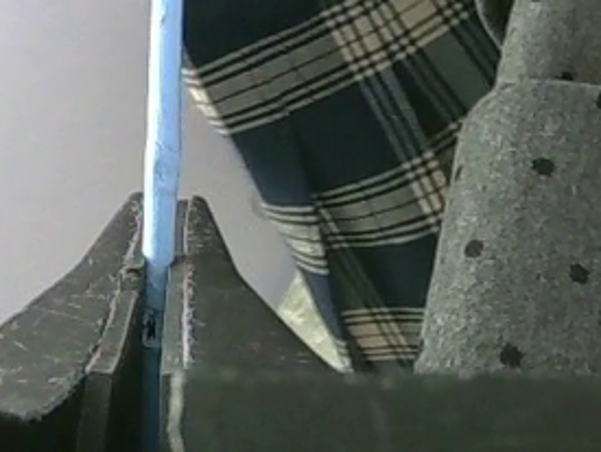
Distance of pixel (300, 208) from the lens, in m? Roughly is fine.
Approximately 0.42 m.
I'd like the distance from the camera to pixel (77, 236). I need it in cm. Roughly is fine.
Approximately 80 cm.
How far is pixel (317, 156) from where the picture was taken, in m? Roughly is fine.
Approximately 0.40 m.
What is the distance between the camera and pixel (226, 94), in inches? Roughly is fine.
Approximately 15 in.
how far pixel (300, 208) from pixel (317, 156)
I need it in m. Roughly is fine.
Approximately 0.03 m.
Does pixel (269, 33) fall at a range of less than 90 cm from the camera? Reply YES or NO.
YES.
